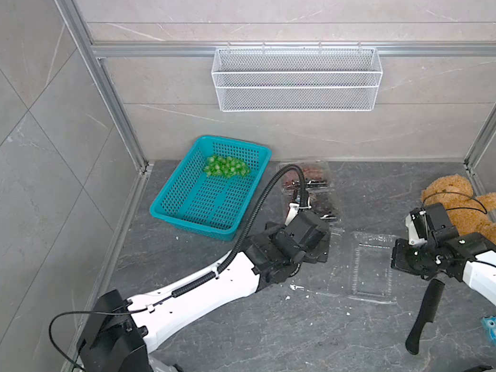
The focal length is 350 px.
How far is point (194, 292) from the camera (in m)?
0.472
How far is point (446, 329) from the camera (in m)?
0.866
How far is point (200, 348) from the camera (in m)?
0.836
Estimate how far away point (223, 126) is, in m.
1.151
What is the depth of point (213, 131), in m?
1.158
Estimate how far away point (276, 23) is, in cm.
89.5
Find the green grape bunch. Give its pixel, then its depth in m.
(224, 166), 1.155 m
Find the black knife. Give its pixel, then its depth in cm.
(412, 344), 83.8 cm
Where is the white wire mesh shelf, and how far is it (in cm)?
(240, 84), 95.5 cm
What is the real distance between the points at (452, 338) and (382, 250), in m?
0.281
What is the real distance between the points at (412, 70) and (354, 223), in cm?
47.9
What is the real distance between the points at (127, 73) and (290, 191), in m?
0.589
